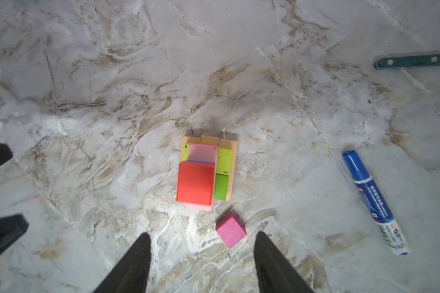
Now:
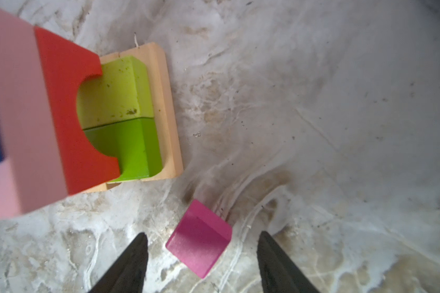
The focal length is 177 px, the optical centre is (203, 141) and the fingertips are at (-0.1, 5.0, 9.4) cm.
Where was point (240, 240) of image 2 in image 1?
[247, 235]
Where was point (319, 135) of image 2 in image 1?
[291, 200]
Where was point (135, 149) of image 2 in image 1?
[222, 187]
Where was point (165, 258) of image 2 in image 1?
[206, 236]
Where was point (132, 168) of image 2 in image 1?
[217, 194]
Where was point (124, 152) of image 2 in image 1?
[216, 187]
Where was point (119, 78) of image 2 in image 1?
[224, 157]
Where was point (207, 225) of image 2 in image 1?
[237, 225]
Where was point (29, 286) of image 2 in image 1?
[111, 236]
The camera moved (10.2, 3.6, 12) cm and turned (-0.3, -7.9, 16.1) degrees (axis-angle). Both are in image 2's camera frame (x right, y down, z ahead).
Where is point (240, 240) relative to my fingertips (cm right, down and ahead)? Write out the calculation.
Same point in image 1: (247, 235)
Lens distortion: small
With the camera's turn undone = (247, 235) rotated by (0.3, 7.9, -16.1) degrees = (300, 219)
Disparity in x = 300 - 240 = 60 px
Pixels from centre = 300 - 203 = 97 px
Depth = (focal length * move right - pixels from centre * move ahead) / disparity = (177 * 10.2 - 97 * 12) / 60 = (1805.4 - 1164) / 60 = 641.4 / 60 = 10.7 cm
Right of the camera: about 2.3 cm
Down from the camera: about 5.6 cm
Offset = (right, down, depth) - fingertips = (2.3, 5.6, 10.7) - (-0.1, 5.0, 9.4) = (2.4, 0.6, 1.3) cm
Would closing now pinch that exact spot? maybe
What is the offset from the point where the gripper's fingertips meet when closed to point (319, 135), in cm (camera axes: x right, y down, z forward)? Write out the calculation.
Same point in image 1: (291, 200)
Lens distortion: small, but non-square pixels can throw off triangulation
Depth: about 9.9 cm
Right of the camera = (x - centre x) * depth / focal length = (319 - 203) * 9.9 / 177 = 6.5 cm
Down from the camera = (y - centre y) * depth / focal length = (135 - 141) * 9.9 / 177 = -0.3 cm
Offset = (right, down, depth) - fingertips = (6.5, -0.3, 9.9) - (-0.1, 5.0, 9.4) = (6.6, -5.3, 0.5) cm
Would closing now pinch that exact spot? no
